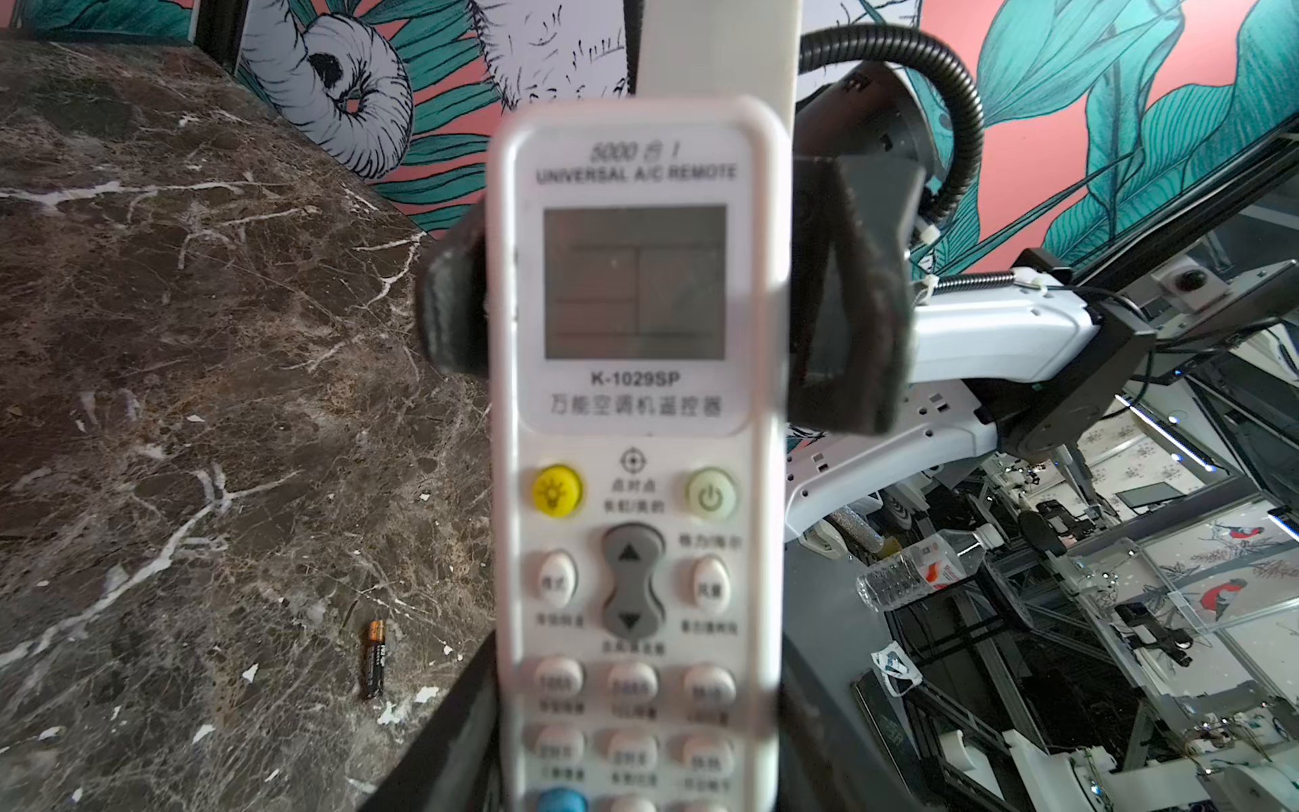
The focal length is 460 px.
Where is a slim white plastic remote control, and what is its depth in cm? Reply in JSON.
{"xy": [638, 193], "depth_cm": 6.7}
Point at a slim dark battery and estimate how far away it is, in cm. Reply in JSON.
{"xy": [376, 635], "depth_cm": 30.0}
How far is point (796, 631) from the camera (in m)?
0.608
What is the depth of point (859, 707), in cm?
60.2
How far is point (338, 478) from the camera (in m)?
0.349
